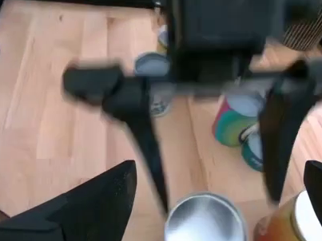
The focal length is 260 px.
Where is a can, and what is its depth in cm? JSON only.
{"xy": [204, 229], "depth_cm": 21.2}
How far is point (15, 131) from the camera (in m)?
0.367
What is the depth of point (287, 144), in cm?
17.4
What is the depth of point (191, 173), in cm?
38.8
